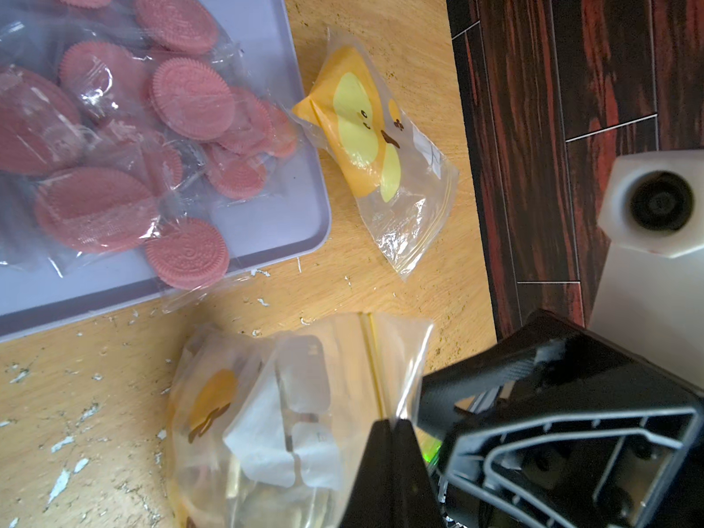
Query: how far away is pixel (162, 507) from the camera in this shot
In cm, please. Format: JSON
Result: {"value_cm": 20.7}
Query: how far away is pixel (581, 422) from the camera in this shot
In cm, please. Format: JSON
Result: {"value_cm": 9.0}
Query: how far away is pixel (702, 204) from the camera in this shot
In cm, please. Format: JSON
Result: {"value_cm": 8.0}
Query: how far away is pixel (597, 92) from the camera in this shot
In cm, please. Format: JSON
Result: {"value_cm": 40.4}
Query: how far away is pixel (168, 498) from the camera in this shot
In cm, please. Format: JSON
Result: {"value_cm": 20.9}
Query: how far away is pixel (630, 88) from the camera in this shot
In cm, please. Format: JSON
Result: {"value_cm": 37.8}
